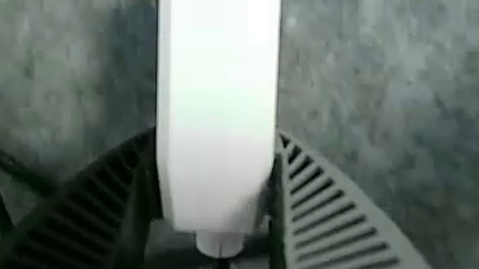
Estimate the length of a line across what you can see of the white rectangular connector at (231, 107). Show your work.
True span ≈ 2.2 cm
Edge pixels: (159, 106), (275, 109)
Span in pixels = √((275 − 159)² + (109 − 106)²) = 116 px
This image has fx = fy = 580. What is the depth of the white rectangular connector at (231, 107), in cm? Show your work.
Depth = focal length × true span / span in pixels = 580 × 2.2 / 116 = 11.0 cm
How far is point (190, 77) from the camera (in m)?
0.105
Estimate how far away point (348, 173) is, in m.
0.145
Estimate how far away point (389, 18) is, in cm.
13.3
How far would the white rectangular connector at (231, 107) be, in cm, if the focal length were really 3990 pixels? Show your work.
Depth = focal length × true span / span in pixels = 3990 × 2.2 / 116 = 75.7 cm
